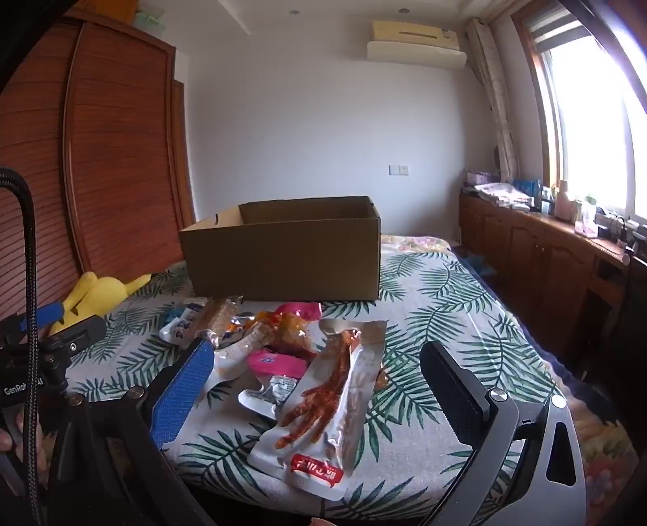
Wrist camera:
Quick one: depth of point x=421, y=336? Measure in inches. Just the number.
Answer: 10.6
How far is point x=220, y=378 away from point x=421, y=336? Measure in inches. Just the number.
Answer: 8.9
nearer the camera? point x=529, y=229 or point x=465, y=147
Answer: point x=529, y=229
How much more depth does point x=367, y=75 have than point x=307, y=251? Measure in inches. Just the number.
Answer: 51.1
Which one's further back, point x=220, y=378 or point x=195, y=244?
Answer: point x=195, y=244
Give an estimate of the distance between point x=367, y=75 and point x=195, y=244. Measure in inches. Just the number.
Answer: 84.4
